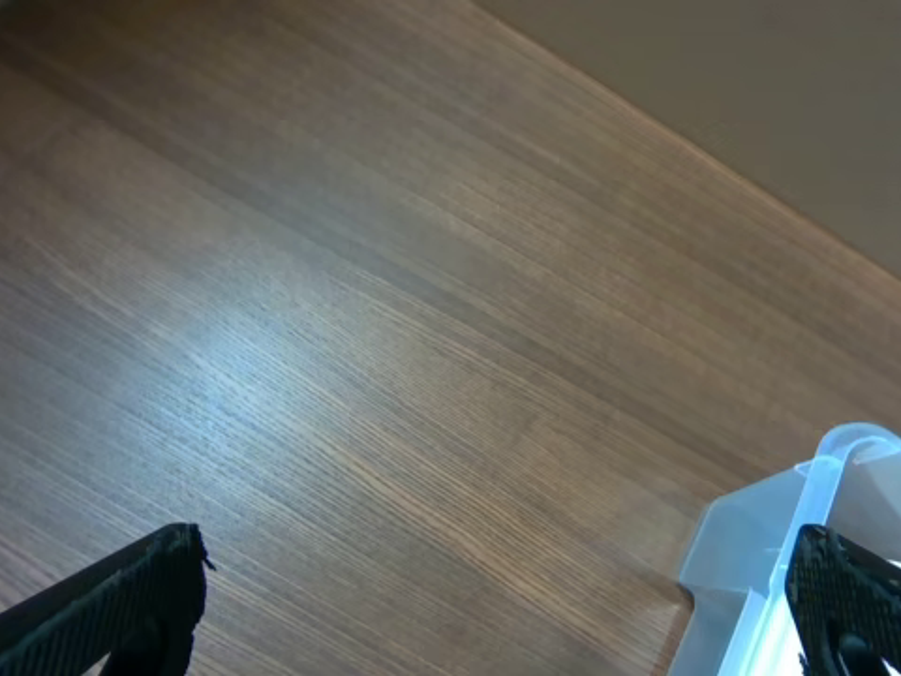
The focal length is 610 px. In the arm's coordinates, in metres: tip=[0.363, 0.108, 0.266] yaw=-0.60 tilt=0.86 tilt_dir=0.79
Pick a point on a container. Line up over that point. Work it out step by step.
Container: at (868, 489)
Where the gripper would land: (400, 575)
Error right in the image ~ 0.224 m
Error up in the image ~ 0.042 m
Image right, in the arm's axes = (cos(yaw), sin(yaw)) = (cos(-0.60), sin(-0.60)) = (0.825, -0.565)
Image up, in the arm's axes = (-sin(yaw), cos(yaw)) = (0.565, 0.825)
Move = error right * image right + error up * image up = 0.224 * (0.825, -0.565) + 0.042 * (0.565, 0.825) = (0.209, -0.092) m
Goal = tip + move = (0.363, 0.108) + (0.209, -0.092) = (0.572, 0.016) m
Distance to move = sqrt(0.209**2 + (-0.092)**2) = 0.228 m
Lined up before moving (within 0.02 m)? 0.228 >= 0.02, so no
